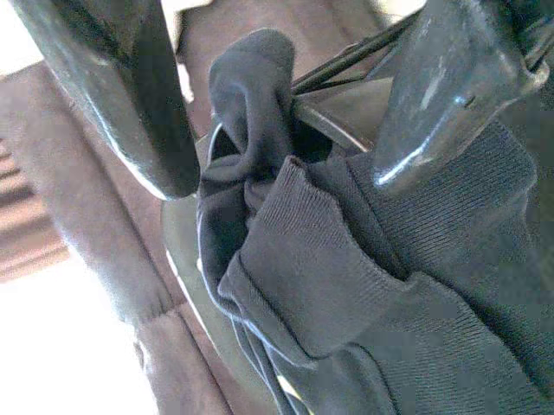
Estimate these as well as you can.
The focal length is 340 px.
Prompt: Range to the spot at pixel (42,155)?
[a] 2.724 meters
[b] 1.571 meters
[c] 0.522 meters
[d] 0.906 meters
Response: d

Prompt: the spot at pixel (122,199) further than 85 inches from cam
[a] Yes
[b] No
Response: b

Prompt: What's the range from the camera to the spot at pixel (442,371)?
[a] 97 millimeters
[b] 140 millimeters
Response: b

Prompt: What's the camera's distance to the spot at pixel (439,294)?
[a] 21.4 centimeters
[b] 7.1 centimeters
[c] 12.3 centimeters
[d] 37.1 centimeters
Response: c

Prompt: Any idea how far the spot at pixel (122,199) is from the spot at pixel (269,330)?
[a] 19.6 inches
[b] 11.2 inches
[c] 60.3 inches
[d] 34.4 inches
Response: d

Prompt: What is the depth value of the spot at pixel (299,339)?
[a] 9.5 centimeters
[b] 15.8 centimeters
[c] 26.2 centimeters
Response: b

